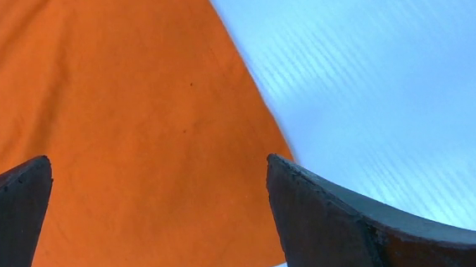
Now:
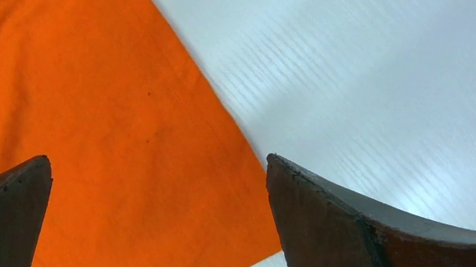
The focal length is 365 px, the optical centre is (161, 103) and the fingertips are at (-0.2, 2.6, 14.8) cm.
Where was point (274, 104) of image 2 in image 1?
[317, 107]
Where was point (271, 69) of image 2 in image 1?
[319, 73]
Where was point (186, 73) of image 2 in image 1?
[231, 68]
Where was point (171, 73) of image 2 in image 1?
[216, 66]
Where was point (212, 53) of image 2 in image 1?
[260, 51]
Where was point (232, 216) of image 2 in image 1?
[262, 214]
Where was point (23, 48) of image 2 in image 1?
[68, 26]
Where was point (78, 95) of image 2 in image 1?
[119, 78]
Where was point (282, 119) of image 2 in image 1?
[323, 122]
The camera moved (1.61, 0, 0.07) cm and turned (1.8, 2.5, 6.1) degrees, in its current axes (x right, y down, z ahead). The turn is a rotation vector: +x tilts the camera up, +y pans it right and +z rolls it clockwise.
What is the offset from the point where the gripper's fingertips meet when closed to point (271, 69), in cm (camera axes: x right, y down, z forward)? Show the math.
In image 1: (319, 73)
Lens distortion: small
Corrected for the turn = (319, 73) rotated by (-1.8, -2.5, -6.1) degrees = (297, 69)
Parallax in x = 297 − 271 = 26 px
Pixels from centre = 297 − 161 = 136 px
Depth = (focal length × move right − pixels from centre × move ahead) ÷ parallax = (365 × 1.61 − 136 × 0.07) ÷ 26 = (587.65 − 9.52) ÷ 26 = 578.13 ÷ 26 = 22.2 cm
Right of the camera = (x − centre x) × depth ÷ focal length = (271 − 161) × 22.2 ÷ 365 = 6.7 cm
Down from the camera = (y − centre y) × depth ÷ focal length = (69 − 103) × 22.2 ÷ 365 = -2.1 cm
From the fingertips = (right, down, depth) − fingertips = (6.7, -2.1, 22.2) − (-0.2, 2.6, 14.8) = (6.9, -4.7, 7.4) cm
Would closing now pinch that exact spot? no
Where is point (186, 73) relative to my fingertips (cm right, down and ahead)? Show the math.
In image 1: (231, 68)
Lens distortion: small
Corrected for the turn = (231, 68) rotated by (-1.8, -2.5, -6.1) degrees = (211, 73)
Parallax in x = 211 − 186 = 25 px
Pixels from centre = 211 − 161 = 50 px
Depth = (focal length × move right − pixels from centre × move ahead) ÷ parallax = (365 × 1.61 − 50 × 0.07) ÷ 25 = (587.65 − 3.5) ÷ 25 = 584.15 ÷ 25 = 23.4 cm
Right of the camera = (x − centre x) × depth ÷ focal length = (186 − 161) × 23.4 ÷ 365 = 1.6 cm
Down from the camera = (y − centre y) × depth ÷ focal length = (73 − 103) × 23.4 ÷ 365 = -1.9 cm
From the fingertips = (right, down, depth) − fingertips = (1.6, -1.9, 23.4) − (-0.2, 2.6, 14.8) = (1.8, -4.5, 8.6) cm
Would closing now pinch that exact spot? no
